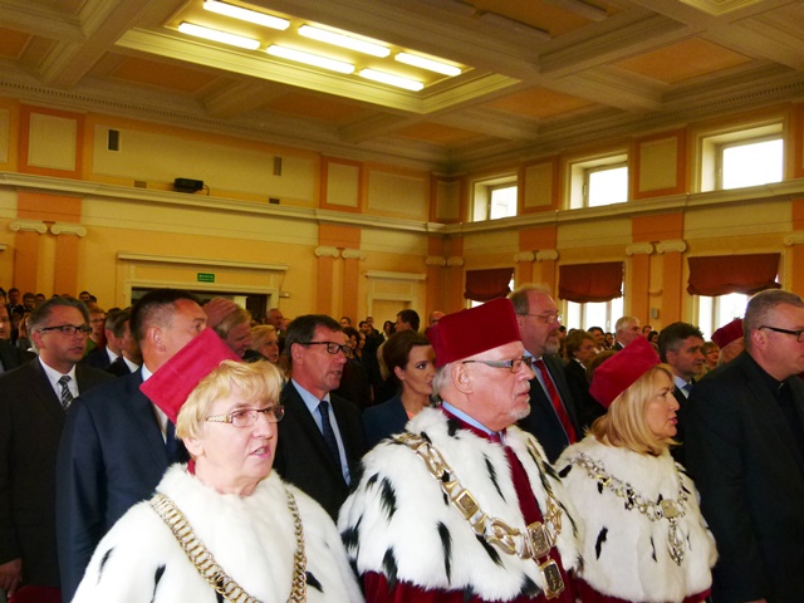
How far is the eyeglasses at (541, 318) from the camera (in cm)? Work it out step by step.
Edge pixels: (519, 317), (559, 315)
True size ≈ 13.4 cm
Size in pixels = √((559 − 519)² + (317 − 315)²) = 40 px
Focal length ≈ 740 px
Distance from the camera = focal length × true size ÷ size in pixels = 740 × 13.4 ÷ 40 = 247.9 cm
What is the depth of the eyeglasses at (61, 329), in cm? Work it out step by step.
Edge pixels: (37, 329), (91, 329)
True size ≈ 18.4 cm
Size in pixels = 91 − 37 = 54 px
Distance from the camera = focal length × true size ÷ size in pixels = 740 × 18.4 ÷ 54 = 252.1 cm
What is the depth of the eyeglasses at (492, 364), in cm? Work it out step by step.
Edge pixels: (463, 364), (531, 360)
True size ≈ 15.0 cm
Size in pixels = √((531 − 463)² + (364 − 360)²) = 68 px
Distance from the camera = focal length × true size ÷ size in pixels = 740 × 15.0 ÷ 68 = 163.2 cm
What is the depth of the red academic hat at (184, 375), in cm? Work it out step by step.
Edge pixels: (155, 406), (223, 341)
True size ≈ 18.3 cm
Size in pixels = √((223 − 155)² + (406 − 341)²) = 94 px
Distance from the camera = focal length × true size ÷ size in pixels = 740 × 18.3 ÷ 94 = 144.1 cm
